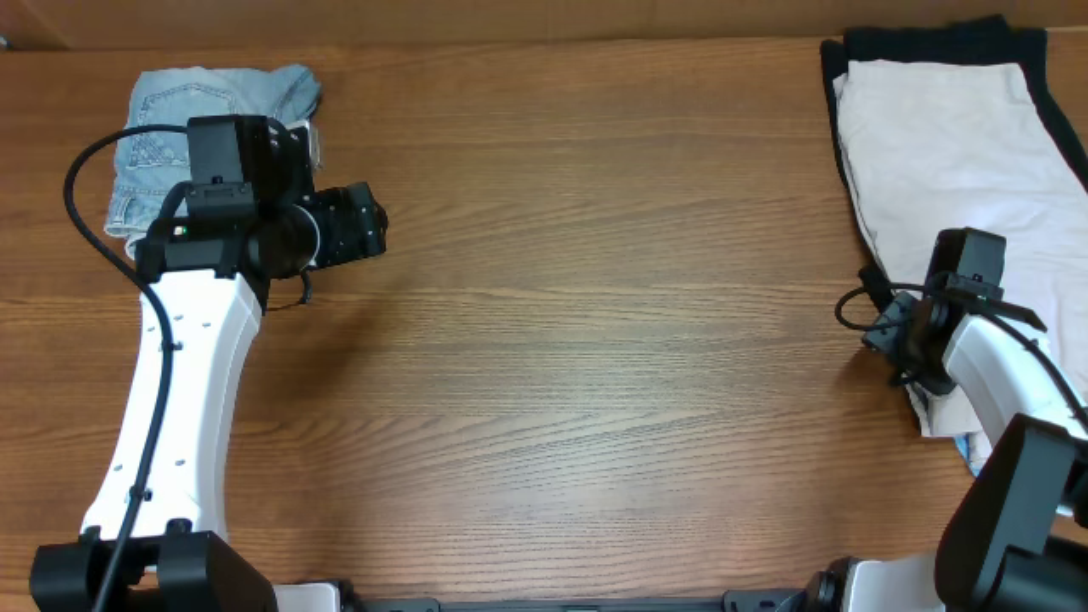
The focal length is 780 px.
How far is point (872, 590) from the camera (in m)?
0.640
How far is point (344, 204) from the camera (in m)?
0.683
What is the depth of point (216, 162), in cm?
56.8
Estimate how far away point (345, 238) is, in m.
0.689
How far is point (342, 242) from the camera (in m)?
0.690
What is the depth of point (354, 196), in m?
0.708
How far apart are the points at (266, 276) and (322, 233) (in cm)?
13.0
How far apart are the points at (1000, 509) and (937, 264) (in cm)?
34.1
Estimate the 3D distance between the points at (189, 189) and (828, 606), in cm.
64.4
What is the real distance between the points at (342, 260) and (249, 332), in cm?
18.2
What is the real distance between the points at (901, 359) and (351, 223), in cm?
57.6
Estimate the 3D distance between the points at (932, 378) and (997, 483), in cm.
37.3
